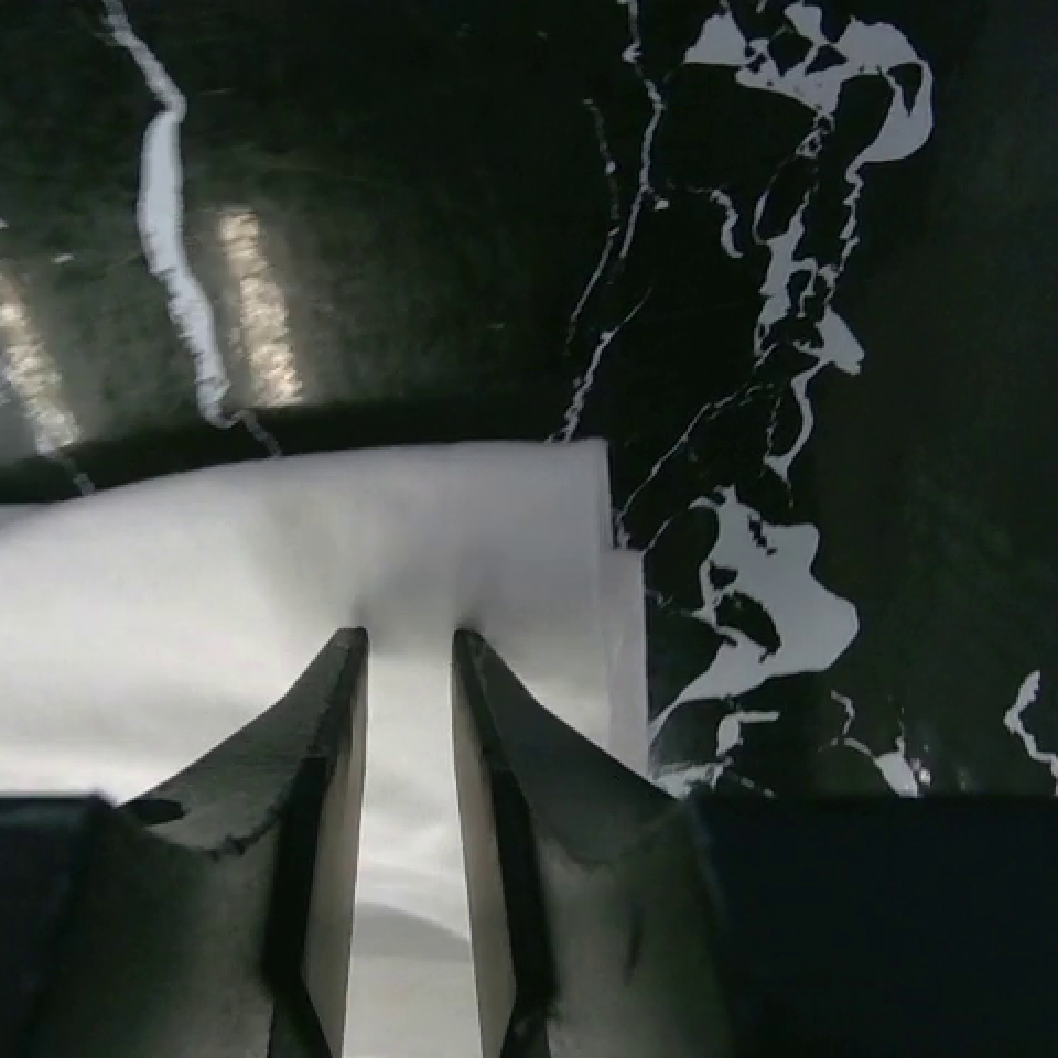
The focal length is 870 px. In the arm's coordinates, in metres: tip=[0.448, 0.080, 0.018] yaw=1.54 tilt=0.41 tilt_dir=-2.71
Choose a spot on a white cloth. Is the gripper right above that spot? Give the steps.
White cloth: pixel (78, 644)
Going straight down, the gripper lands at: (410, 637)
Error right in the image: about -0.065 m
Error up in the image: about -0.008 m
Image right, in the arm's axes = (cos(yaw), sin(yaw)) = (cos(1.54), sin(1.54)) = (0.031, 1.000)
Image up, in the arm's axes = (-sin(yaw), cos(yaw)) = (-1.000, 0.031)
Move = error right * image right + error up * image up = -0.065 * (0.031, 1.000) + (-0.008) * (-1.000, 0.031) = (0.006, -0.065) m
New position = tip + move = (0.448, 0.080) + (0.006, -0.065) = (0.454, 0.015) m
Distance to move = sqrt(0.006^2 + (-0.065)^2) = 0.065 m
Lined up (within 0.02 m)? 0.065 >= 0.02, so no
